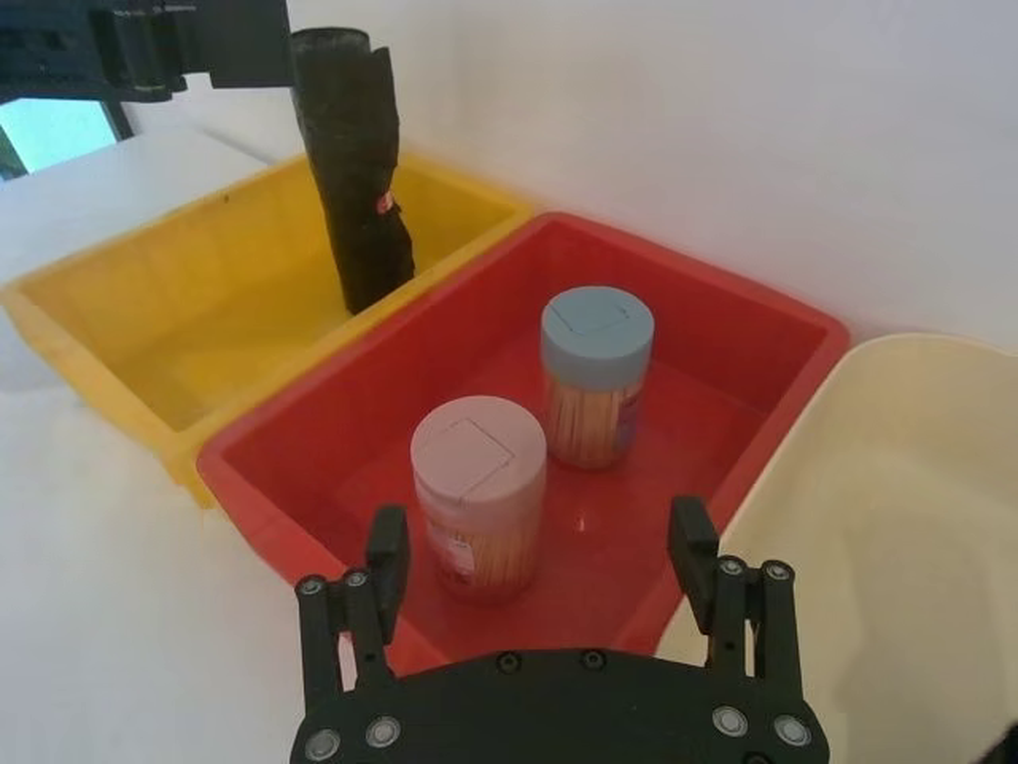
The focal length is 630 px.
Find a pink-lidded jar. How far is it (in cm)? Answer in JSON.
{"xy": [477, 495], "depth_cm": 21.2}
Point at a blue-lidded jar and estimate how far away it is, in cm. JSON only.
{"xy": [597, 373], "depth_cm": 26.6}
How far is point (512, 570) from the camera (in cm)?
25.1
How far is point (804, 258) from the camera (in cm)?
30.6
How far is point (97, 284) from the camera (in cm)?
35.2
